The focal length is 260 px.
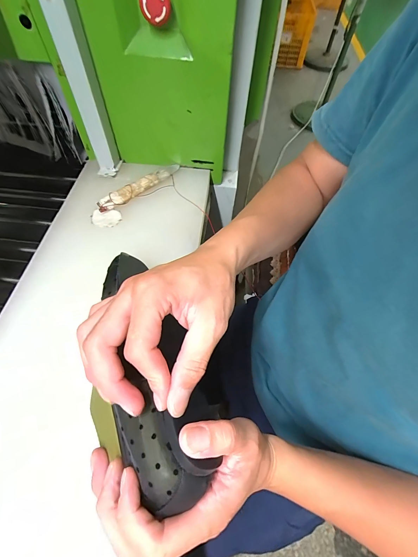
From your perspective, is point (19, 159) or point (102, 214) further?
point (19, 159)

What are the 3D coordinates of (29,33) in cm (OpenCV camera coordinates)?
(-24.3, -33.2, 35.6)

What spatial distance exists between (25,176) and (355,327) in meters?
0.675

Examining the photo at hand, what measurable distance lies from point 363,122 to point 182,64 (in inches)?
10.32

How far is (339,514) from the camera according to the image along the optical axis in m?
0.246

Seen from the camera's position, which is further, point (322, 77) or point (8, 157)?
point (322, 77)

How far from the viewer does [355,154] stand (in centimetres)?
28.0

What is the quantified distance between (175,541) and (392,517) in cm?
20.6

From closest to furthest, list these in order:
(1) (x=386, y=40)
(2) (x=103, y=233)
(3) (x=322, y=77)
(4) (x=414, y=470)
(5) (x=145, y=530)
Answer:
(5) (x=145, y=530), (1) (x=386, y=40), (4) (x=414, y=470), (2) (x=103, y=233), (3) (x=322, y=77)

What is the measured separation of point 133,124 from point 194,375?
437mm

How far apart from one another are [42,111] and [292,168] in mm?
446

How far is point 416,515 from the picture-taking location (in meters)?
0.239

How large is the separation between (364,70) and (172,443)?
14.49 inches

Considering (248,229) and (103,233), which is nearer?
(248,229)

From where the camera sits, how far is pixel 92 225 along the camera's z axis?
0.419 meters

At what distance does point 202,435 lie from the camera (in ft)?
0.611

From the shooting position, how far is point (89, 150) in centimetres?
49.5

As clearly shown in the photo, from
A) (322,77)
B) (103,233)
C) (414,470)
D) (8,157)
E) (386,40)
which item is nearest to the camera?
(386,40)

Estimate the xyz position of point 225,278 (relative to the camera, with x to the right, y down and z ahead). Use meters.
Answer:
(0.014, 0.000, 0.224)

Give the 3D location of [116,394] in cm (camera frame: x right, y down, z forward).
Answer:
(-6.6, 8.3, 18.9)

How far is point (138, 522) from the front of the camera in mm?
171

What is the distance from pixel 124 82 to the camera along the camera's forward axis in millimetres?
377

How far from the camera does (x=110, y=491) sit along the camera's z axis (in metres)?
0.194
